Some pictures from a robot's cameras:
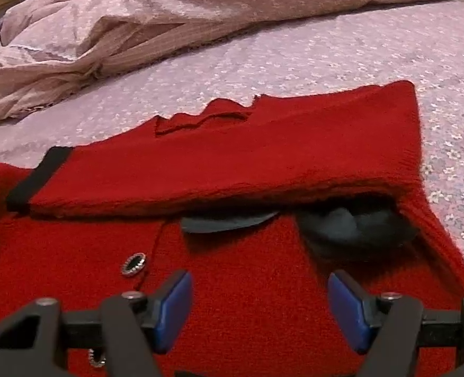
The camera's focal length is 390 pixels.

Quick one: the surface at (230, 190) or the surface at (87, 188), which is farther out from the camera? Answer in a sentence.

When the surface at (87, 188) and the surface at (230, 190) are compared by camera distance, the farther is the surface at (87, 188).

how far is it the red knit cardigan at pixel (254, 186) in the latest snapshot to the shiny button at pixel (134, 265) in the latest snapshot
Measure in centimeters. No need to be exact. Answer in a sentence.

The actual distance between the red knit cardigan at pixel (254, 186) in the latest snapshot and the shiny button at pixel (134, 265) in the latest snapshot is close to 10 centimetres.

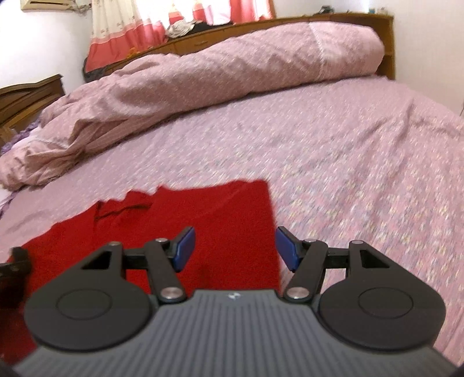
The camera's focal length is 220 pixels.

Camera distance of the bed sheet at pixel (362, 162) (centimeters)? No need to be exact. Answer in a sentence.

The bed sheet at pixel (362, 162) appears at a camera distance of 26 centimetres.

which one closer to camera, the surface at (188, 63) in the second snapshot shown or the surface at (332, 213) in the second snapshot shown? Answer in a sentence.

Of the two, the surface at (188, 63) in the second snapshot shown and the surface at (332, 213) in the second snapshot shown, the one nearest the camera is the surface at (332, 213) in the second snapshot shown.

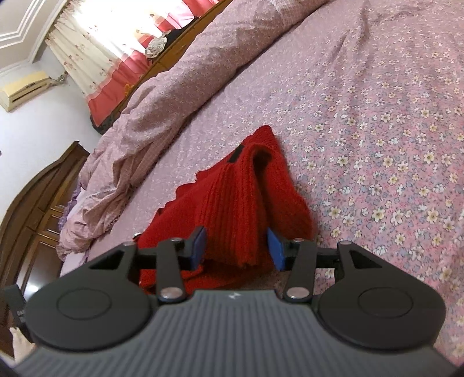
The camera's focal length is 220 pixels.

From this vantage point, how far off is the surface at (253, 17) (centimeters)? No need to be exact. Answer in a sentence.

The distance between the camera and the surface at (253, 17) comes out to 52 centimetres.

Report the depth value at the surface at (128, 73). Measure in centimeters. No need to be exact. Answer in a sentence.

From the viewpoint of this photo, the surface at (128, 73) is 214 centimetres away.

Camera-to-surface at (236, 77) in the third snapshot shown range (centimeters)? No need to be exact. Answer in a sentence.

Relative to the camera, the surface at (236, 77) in the third snapshot shown sits at a depth of 59 centimetres.

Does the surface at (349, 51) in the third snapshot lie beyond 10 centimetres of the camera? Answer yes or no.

yes

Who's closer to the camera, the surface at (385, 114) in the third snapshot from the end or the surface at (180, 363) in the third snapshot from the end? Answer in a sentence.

Checking the surface at (385, 114) in the third snapshot from the end against the surface at (180, 363) in the third snapshot from the end, the one with less depth is the surface at (180, 363) in the third snapshot from the end.

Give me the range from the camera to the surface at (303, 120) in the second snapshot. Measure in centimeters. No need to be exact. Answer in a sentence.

The surface at (303, 120) in the second snapshot has a depth from the camera of 40 centimetres.

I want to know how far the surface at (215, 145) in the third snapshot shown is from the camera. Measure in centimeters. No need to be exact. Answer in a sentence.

From where the picture was taken, the surface at (215, 145) in the third snapshot shown is about 45 centimetres away.

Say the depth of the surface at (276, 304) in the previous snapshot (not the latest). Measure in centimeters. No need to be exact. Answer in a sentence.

The distance between the lens and the surface at (276, 304) in the previous snapshot (not the latest) is 5 centimetres.

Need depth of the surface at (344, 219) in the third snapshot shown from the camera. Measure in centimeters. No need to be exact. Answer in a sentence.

The estimated depth of the surface at (344, 219) in the third snapshot shown from the camera is 17 centimetres.

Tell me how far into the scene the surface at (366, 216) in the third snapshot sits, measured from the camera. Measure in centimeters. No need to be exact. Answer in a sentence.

The camera depth at the surface at (366, 216) in the third snapshot is 16 centimetres.

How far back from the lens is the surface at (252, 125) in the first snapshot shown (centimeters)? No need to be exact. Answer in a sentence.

The estimated depth of the surface at (252, 125) in the first snapshot shown from the camera is 38 centimetres.

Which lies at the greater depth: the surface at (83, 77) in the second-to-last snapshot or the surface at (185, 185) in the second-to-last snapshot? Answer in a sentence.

When the surface at (83, 77) in the second-to-last snapshot and the surface at (185, 185) in the second-to-last snapshot are compared by camera distance, the farther is the surface at (83, 77) in the second-to-last snapshot.

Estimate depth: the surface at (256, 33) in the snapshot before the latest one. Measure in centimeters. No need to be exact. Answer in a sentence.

The surface at (256, 33) in the snapshot before the latest one sits 60 centimetres from the camera.

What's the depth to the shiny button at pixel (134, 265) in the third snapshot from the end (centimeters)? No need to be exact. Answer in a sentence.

The shiny button at pixel (134, 265) in the third snapshot from the end sits 27 centimetres from the camera.

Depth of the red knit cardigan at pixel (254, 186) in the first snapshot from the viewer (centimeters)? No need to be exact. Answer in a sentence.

From the lens, the red knit cardigan at pixel (254, 186) in the first snapshot is about 28 centimetres away.

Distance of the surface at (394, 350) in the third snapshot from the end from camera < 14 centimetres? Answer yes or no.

yes

